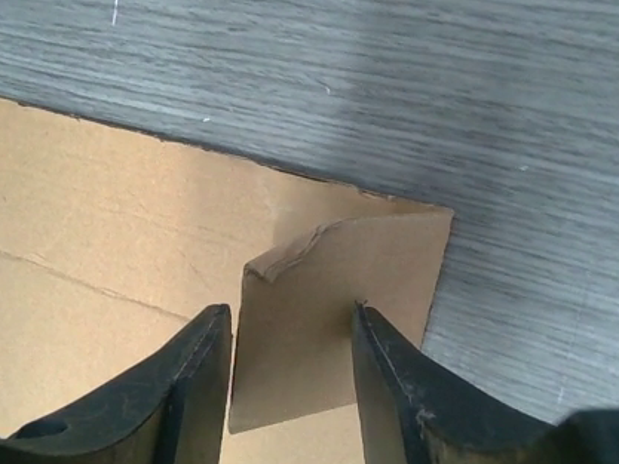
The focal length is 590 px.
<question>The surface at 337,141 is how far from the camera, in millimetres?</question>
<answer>163 mm.</answer>
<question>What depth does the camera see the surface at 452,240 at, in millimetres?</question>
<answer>159 mm.</answer>
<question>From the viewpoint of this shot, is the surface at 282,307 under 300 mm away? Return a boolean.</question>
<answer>True</answer>
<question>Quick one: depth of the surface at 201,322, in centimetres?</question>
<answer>12.9 cm.</answer>
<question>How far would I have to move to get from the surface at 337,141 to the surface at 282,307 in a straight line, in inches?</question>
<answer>2.0 in.</answer>
